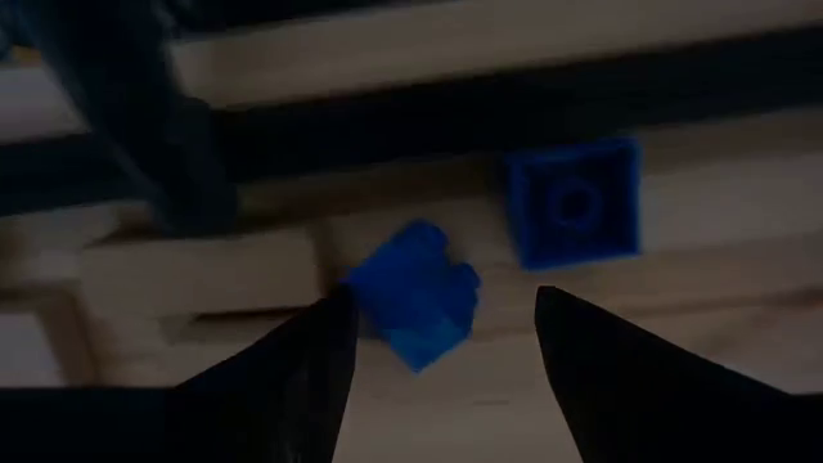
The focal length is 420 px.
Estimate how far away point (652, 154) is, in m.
0.128
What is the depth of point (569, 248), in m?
0.116
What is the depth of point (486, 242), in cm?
13.7
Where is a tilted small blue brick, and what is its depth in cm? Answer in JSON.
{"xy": [414, 295], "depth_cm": 10.8}
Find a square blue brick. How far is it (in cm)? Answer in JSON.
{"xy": [572, 203], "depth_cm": 11.2}
